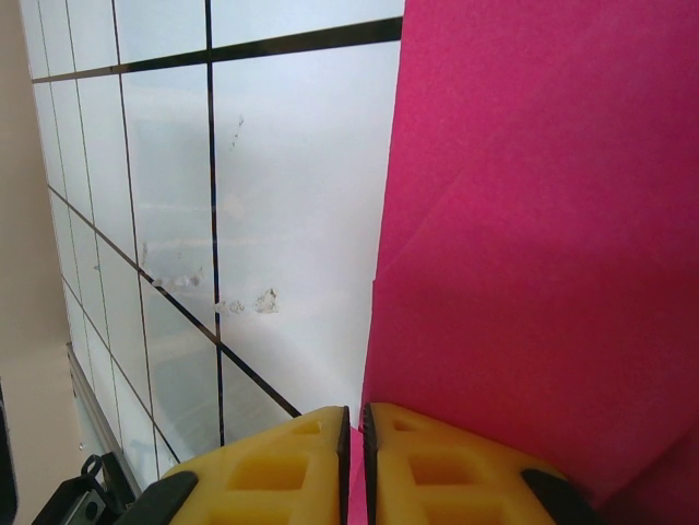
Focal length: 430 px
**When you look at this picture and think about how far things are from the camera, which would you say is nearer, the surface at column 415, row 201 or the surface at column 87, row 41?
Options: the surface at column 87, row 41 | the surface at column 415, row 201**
the surface at column 415, row 201

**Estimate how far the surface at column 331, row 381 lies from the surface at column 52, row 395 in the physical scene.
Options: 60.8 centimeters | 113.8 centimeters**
60.8 centimeters

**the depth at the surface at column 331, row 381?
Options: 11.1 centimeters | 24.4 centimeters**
11.1 centimeters

